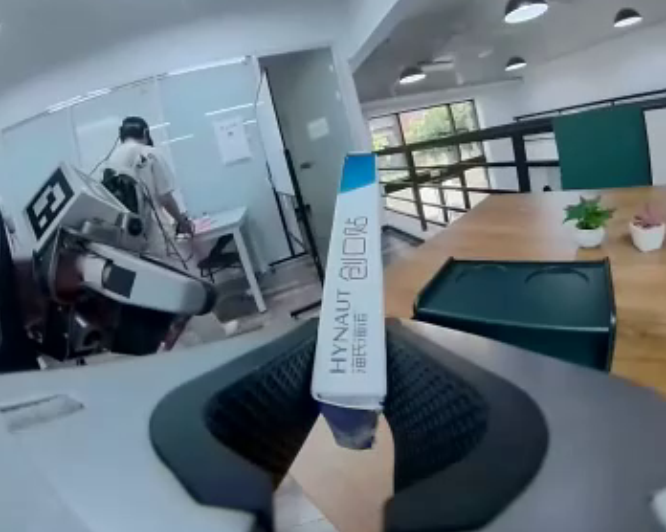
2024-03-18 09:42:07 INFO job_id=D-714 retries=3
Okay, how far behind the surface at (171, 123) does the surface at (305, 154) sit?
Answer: 91 centimeters
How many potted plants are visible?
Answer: Two potted plants
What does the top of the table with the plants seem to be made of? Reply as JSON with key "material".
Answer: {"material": "wood"}
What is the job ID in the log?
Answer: The job ID is D-714.
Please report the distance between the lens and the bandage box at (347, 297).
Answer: 11 centimeters
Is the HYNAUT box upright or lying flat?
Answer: The HYNAUT box is upright.
